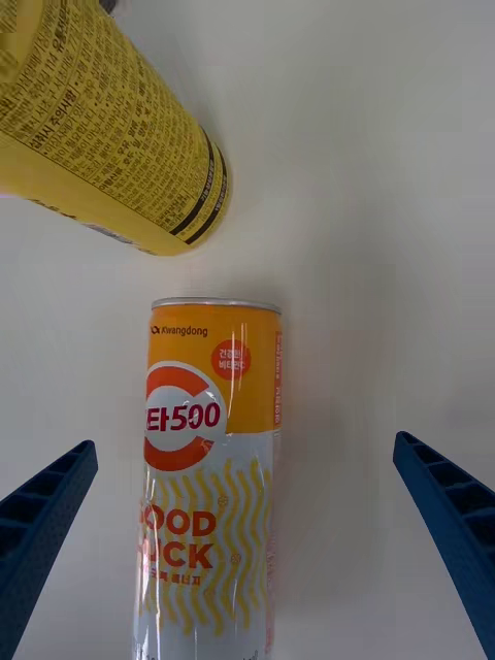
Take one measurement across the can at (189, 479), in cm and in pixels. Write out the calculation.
True size ≈ 4.5 cm
Endpoints: (144, 477), (272, 483)
Size in the image = √((272 - 144)² + (483 - 477)²) = 128 px
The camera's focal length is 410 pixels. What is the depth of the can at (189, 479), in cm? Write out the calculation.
Depth = focal length · true size / size in the image = 410 · 4.5 / 128 = 14.4 cm
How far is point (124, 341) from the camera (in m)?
0.210
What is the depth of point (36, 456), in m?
0.224
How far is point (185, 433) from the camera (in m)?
0.136
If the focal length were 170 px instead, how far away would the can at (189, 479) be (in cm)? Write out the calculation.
Depth = focal length · true size / size in the image = 170 · 4.5 / 128 = 6.0 cm
